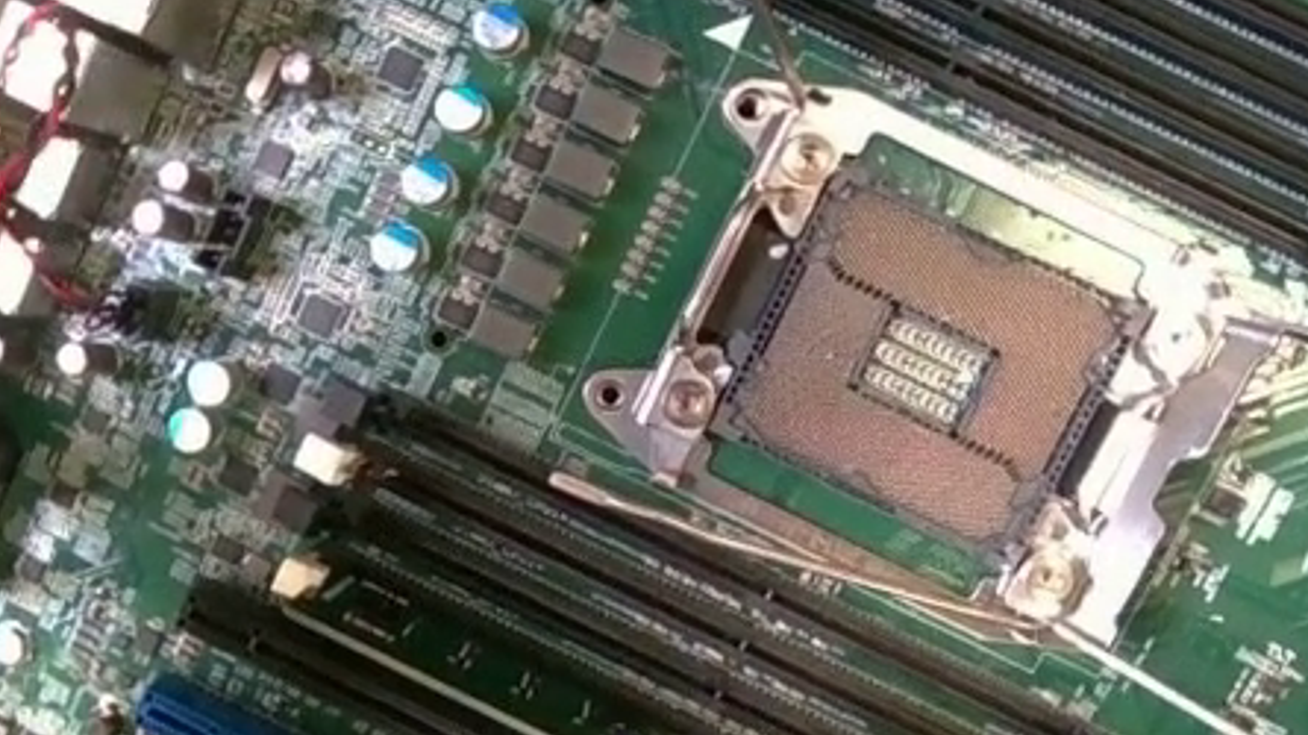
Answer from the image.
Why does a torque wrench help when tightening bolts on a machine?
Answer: It lets you tighten each bolt to a set torque, so it is neither too loose nor too tight.
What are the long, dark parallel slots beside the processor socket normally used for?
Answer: Holding memory (RAM) modules
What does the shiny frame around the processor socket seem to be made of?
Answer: It seems to be made of metal.
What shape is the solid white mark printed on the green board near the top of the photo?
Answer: A triangle
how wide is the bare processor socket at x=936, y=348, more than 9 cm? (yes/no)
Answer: No.
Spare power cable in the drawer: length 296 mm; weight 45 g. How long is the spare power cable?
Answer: 296 mm
